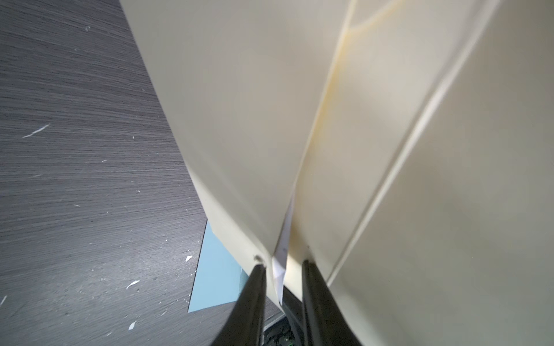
Checking: how far is the spot at x=156, y=156 from my camera right now? Tell me briefly.
I'd say 284 mm.
I want the one farther from the camera, the spot at x=342, y=323 or the spot at x=70, y=171. Tell me briefly.
The spot at x=70, y=171, it's more distant.
how far away is the spot at x=84, y=204 from the spot at x=99, y=124
Tell me briefly.
Approximately 94 mm.
What's the depth to the spot at x=183, y=302? Tell me briefly.
Its depth is about 325 mm.
Does the spot at x=99, y=124 lie beyond 100 mm of the camera?
Yes.
What is the Euclidean distance between the spot at x=183, y=302 and the spot at x=342, y=323? Tell me briefly.
My estimate is 364 mm.
Has the spot at x=155, y=155 got more than 700 mm of space between it and the camera?
No.
